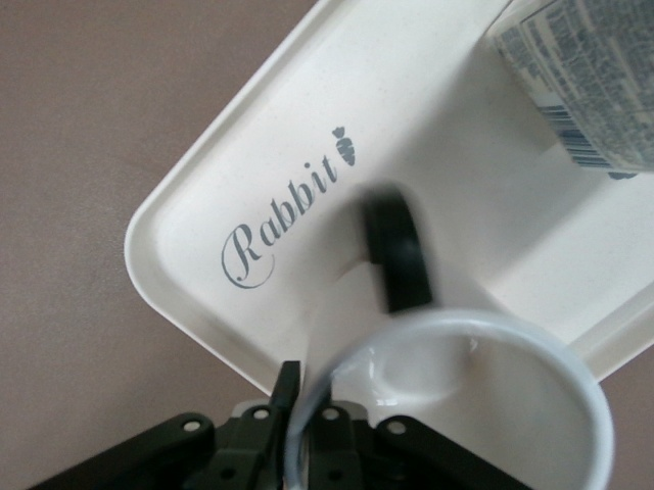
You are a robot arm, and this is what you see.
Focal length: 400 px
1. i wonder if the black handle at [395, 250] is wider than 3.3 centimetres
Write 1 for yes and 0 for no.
0
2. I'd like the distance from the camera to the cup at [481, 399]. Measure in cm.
about 18.4 centimetres
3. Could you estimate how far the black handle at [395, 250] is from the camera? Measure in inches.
about 4.7 inches
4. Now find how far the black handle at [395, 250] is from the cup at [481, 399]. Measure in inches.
about 4.3 inches
